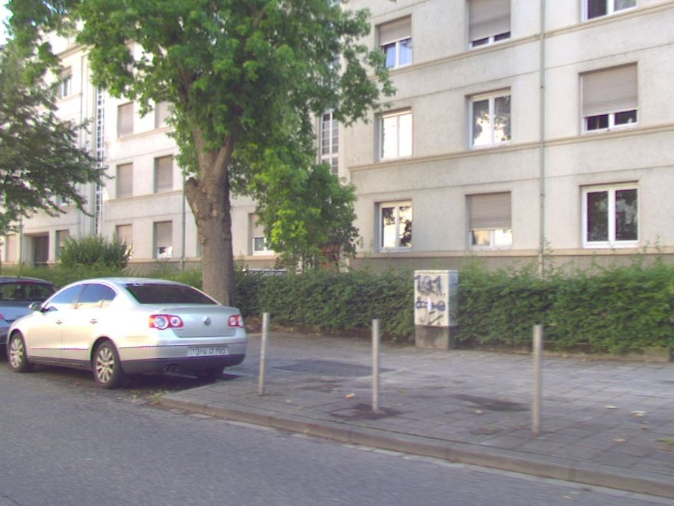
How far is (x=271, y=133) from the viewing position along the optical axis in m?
15.6

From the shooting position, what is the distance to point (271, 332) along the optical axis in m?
7.86

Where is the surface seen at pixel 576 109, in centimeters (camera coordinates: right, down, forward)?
(651, -380, 1859)

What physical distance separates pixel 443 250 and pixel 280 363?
11362 mm

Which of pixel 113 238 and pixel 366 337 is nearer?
pixel 366 337

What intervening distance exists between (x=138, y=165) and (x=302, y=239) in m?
20.8

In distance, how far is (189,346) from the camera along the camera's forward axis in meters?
8.82

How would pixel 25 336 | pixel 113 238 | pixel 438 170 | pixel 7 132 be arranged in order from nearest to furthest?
1. pixel 25 336
2. pixel 438 170
3. pixel 7 132
4. pixel 113 238

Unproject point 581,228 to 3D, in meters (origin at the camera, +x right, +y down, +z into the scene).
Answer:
(6.61, -0.65, 18.48)

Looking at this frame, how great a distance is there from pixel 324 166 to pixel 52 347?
8.20 m

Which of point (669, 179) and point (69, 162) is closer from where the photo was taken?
point (669, 179)

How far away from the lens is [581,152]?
18457mm

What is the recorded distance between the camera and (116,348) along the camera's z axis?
902 centimetres

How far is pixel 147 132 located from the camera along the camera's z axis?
111ft

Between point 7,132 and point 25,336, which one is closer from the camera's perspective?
point 25,336

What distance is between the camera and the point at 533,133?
1949cm

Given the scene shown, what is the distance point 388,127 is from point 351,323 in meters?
11.5

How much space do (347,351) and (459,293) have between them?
2286mm

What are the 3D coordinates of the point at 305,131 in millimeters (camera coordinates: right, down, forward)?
(-708, -2715, 16040)

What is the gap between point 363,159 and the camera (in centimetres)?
2398

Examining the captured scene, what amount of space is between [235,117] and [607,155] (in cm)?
979

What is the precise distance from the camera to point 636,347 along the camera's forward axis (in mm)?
10157

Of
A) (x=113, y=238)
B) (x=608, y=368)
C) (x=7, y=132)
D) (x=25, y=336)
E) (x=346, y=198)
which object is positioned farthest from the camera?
(x=113, y=238)
